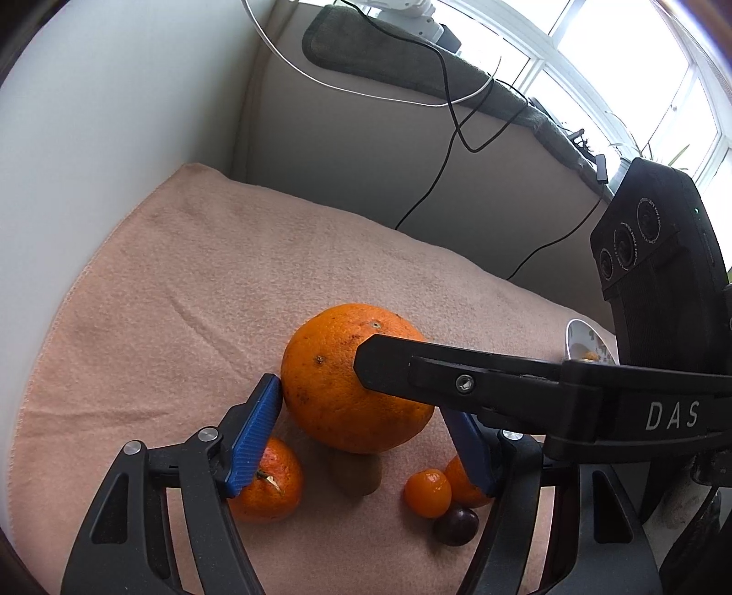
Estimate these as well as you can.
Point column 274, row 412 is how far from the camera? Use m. Roughly 0.103 meters.
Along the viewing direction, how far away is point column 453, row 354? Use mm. Roughly 77 millimeters.
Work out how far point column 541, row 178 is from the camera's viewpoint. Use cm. Roughly 32.4 centimeters.
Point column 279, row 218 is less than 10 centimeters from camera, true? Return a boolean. False
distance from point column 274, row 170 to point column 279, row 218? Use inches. Roughly 7.5 inches.
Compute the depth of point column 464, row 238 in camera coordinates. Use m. Roughly 0.413 meters.
